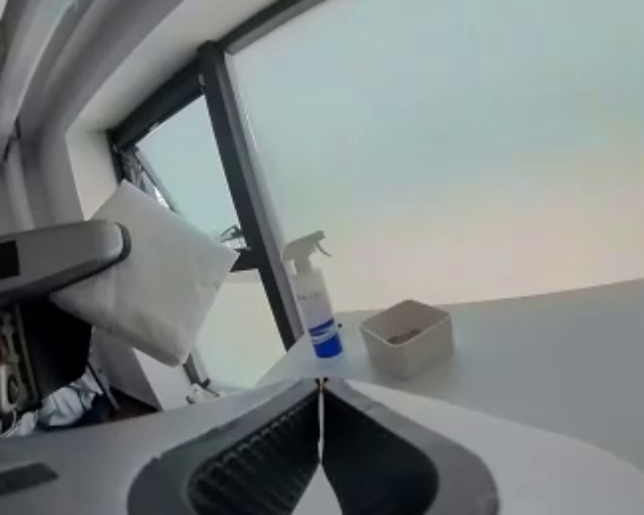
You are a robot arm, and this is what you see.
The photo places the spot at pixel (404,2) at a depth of 73.7 centimeters.
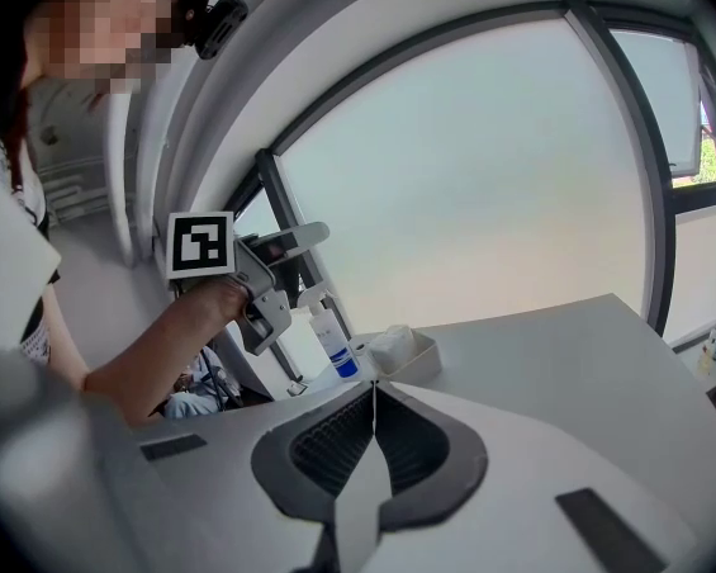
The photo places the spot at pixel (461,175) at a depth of 59.9 centimeters.
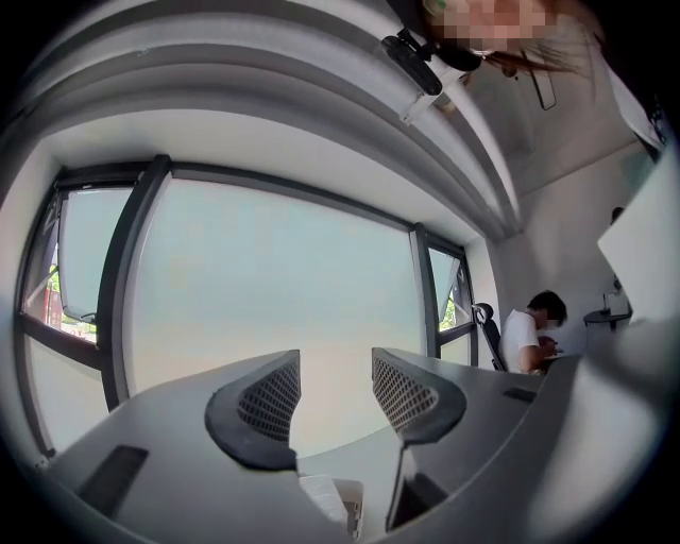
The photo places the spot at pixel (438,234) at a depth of 129.8 centimeters.
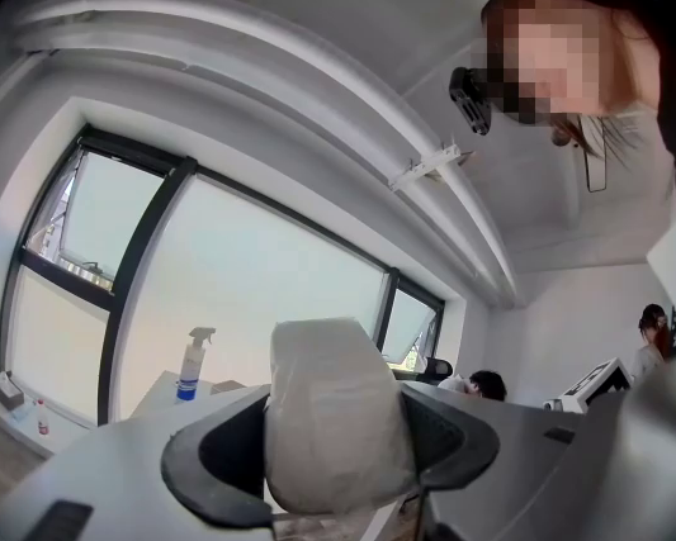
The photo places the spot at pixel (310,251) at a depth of 131.0 centimeters.
